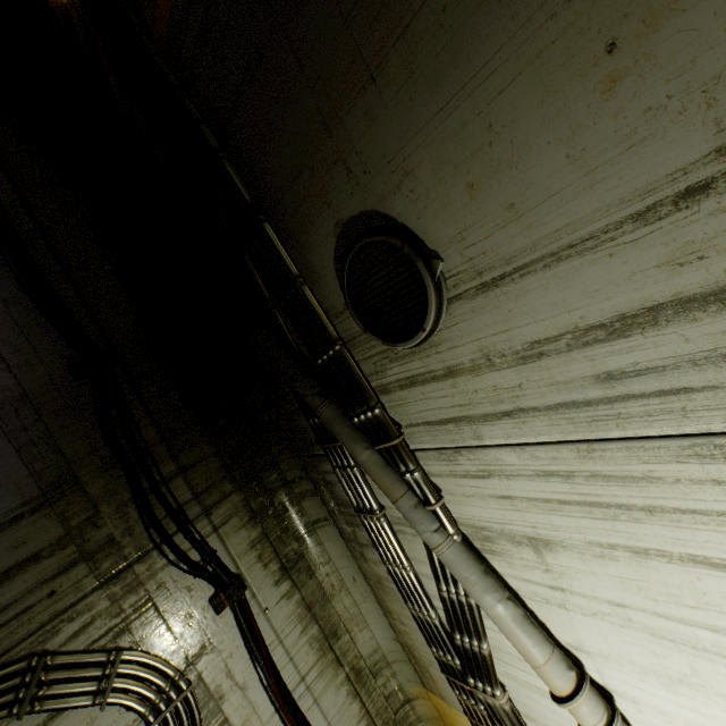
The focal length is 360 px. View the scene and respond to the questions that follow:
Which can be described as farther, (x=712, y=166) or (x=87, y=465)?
(x=87, y=465)

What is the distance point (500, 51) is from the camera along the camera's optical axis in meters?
1.51

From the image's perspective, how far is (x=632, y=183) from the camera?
141 cm

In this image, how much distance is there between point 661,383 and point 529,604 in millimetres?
2163

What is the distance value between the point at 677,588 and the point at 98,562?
15.5ft

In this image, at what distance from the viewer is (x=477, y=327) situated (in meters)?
2.13

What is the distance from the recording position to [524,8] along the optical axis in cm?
141

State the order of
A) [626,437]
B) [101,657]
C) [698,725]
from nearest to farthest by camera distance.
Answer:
[626,437] → [698,725] → [101,657]

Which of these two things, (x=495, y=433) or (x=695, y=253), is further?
(x=495, y=433)

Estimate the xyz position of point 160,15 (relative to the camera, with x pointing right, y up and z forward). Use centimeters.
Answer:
(-162, 277, 290)

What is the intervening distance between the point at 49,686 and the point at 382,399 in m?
3.91

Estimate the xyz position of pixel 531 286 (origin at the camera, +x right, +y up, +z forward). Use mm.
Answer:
(847, 385, 1824)

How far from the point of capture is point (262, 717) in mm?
4180

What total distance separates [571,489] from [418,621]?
9.59 feet

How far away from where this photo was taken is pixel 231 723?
157 inches

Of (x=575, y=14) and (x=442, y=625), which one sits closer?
(x=575, y=14)

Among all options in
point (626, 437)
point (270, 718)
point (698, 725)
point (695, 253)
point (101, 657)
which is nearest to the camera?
point (695, 253)

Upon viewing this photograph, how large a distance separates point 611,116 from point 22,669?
18.3 feet

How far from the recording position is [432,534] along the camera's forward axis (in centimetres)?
289

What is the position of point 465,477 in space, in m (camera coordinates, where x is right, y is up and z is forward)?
(0.77, -0.86, 2.72)

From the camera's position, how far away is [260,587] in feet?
14.7

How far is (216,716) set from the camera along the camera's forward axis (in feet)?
12.9

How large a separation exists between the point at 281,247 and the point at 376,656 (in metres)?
5.57
